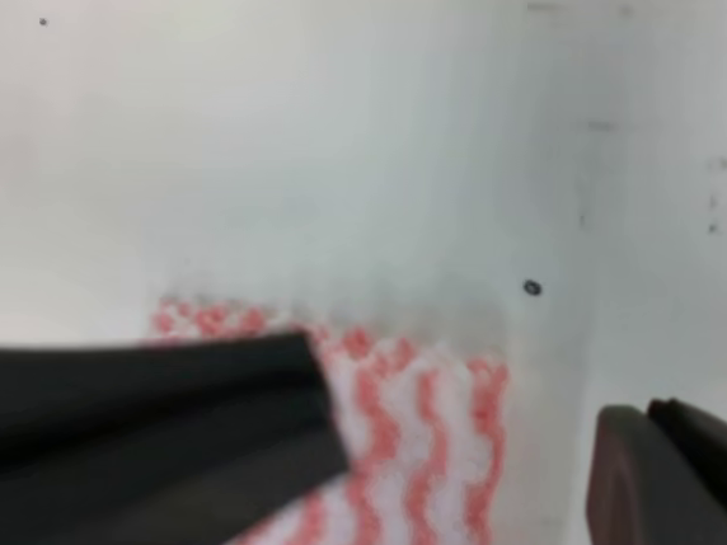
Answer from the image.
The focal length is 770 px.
- the spot at pixel [562, 295] vs the spot at pixel [201, 154], which is further away
Tell me briefly.
- Probably the spot at pixel [201, 154].
- Is the spot at pixel [542, 207] further away from the camera than the spot at pixel [275, 211]? True or false?
- False
- Tell which is farther away: the spot at pixel [284, 159] or the spot at pixel [712, 179]. Tell me briefly.
- Probably the spot at pixel [284, 159].
- How far are the spot at pixel [712, 179] and the spot at pixel [562, 295] from each other? Give it in inches. Tell me briefly.
- About 1.5 inches.
- Please report the distance between the lens and the spot at pixel [516, 27]. Give it in inches. Tell me briefly.
- Somewhere near 6.8 inches.
- need distance the spot at pixel [516, 27] to the spot at pixel [284, 159]
Give it in inches. Tell me briefly.
- Best guess: 2.5 inches.
